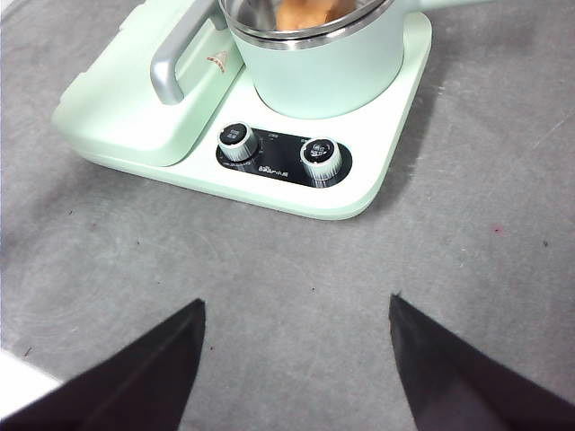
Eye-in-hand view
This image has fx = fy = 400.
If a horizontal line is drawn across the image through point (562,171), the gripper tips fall below it.
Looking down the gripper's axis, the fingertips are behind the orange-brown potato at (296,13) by 276 millimetres.
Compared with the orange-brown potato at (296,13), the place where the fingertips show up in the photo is lower.
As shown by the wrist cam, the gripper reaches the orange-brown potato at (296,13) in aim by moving up.
